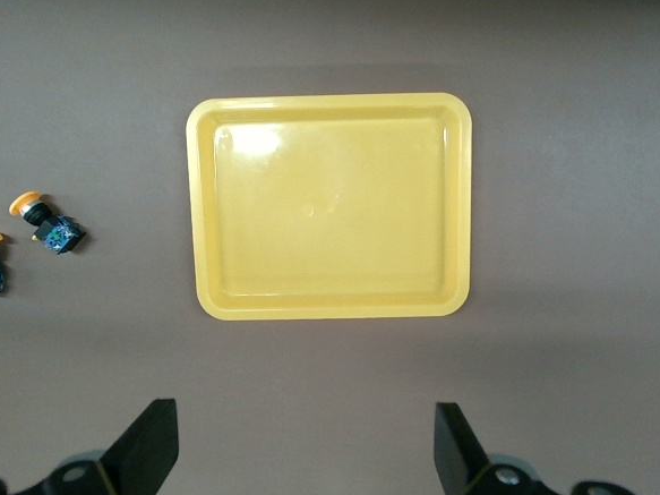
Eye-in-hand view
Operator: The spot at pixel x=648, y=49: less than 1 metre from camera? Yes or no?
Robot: yes
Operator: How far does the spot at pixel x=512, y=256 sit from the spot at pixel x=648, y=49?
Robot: 0.292 metres
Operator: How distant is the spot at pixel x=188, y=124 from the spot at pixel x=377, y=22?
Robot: 0.255 metres
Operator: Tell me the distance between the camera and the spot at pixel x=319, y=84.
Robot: 0.533 metres
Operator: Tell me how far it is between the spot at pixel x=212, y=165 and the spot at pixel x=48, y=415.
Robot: 0.410 metres
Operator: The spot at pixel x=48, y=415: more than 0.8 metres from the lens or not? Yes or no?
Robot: no
